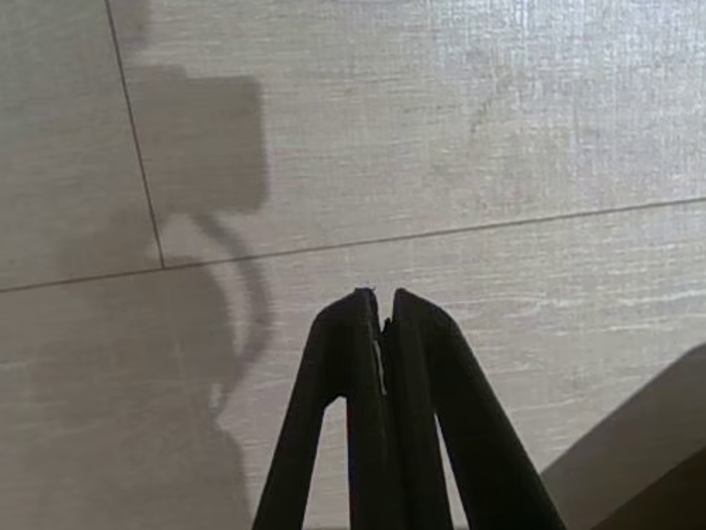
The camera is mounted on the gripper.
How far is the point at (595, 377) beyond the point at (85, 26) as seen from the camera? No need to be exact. 6 centimeters
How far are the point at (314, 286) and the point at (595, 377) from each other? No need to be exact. 15 centimeters
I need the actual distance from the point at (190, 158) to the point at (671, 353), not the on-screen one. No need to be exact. 26 centimeters
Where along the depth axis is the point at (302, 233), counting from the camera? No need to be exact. 44 centimeters
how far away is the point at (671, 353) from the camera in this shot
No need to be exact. 47 centimeters
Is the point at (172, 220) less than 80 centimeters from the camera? yes
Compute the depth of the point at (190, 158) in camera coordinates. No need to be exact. 43 centimeters
